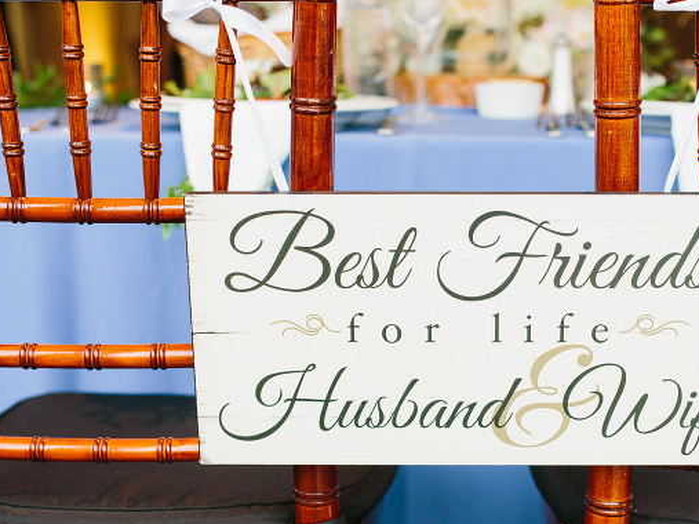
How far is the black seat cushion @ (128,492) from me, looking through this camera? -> approximately 1120 mm
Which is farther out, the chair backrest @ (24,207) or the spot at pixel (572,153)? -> the spot at pixel (572,153)
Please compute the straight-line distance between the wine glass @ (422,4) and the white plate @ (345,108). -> approximately 227 mm
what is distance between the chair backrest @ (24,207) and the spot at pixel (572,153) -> approximately 588 mm
